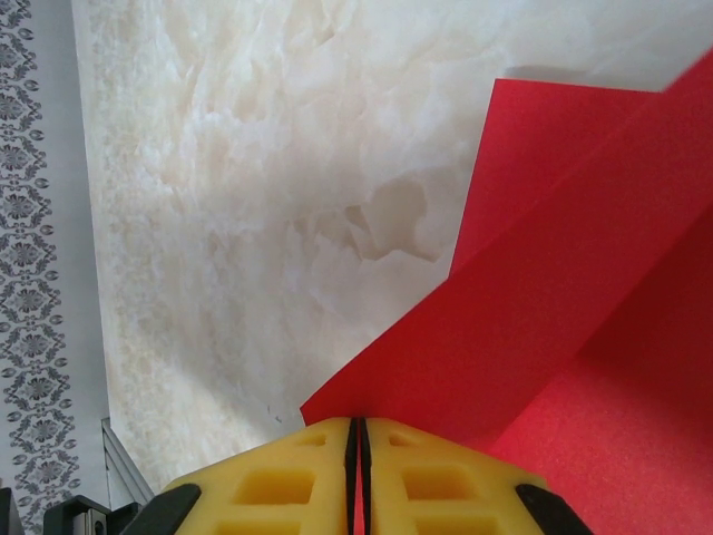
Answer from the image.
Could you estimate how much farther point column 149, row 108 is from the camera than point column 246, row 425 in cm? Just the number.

7.6

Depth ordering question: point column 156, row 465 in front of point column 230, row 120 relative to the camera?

no

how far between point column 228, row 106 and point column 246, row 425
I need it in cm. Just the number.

18.0

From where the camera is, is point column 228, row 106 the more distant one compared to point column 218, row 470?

yes

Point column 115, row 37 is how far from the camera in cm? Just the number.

38.2

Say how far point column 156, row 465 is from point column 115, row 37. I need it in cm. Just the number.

39.7

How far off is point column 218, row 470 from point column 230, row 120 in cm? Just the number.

20.5

